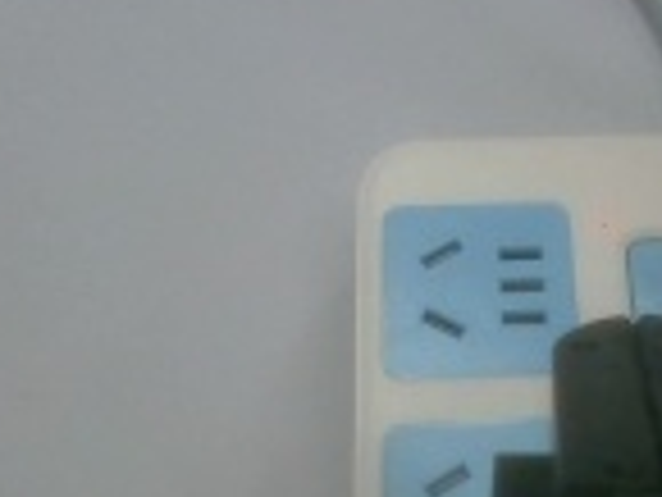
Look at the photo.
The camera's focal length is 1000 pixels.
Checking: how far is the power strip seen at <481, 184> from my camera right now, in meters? 0.188
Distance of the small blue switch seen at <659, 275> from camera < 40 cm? Yes.
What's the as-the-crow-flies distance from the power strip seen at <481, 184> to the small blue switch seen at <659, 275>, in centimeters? 3.8
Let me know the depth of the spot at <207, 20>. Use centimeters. 25.0
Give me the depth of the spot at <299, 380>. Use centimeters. 20.6
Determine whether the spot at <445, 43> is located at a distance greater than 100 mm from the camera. Yes.
